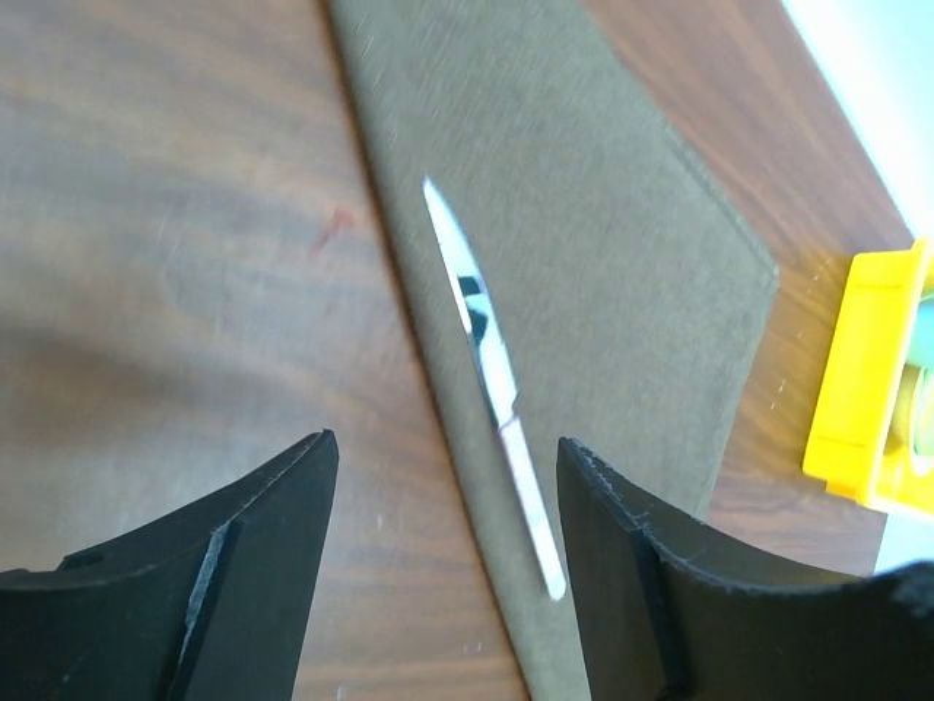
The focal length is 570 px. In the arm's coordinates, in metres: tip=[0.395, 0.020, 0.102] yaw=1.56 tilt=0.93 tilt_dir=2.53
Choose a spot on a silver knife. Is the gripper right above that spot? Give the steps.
Silver knife: at (475, 305)
Where the gripper would land: (308, 395)
Error right in the picture ≈ 0.080 m
Error up in the picture ≈ 0.033 m
Picture right, in the arm's axes = (cos(yaw), sin(yaw)) = (cos(1.56), sin(1.56)) = (0.011, 1.000)
Picture up, in the arm's axes = (-sin(yaw), cos(yaw)) = (-1.000, 0.011)
Move = error right × picture right + error up × picture up = 0.080 × (0.011, 1.000) + 0.033 × (-1.000, 0.011) = (-0.032, 0.080) m
Target = tip + move = (0.395, 0.020) + (-0.032, 0.080) = (0.363, 0.100) m
Distance to move = √((-0.032)² + 0.080²) = 0.086 m
Lined up (within 0.02 m)? 0.086 ≥ 0.02, so no
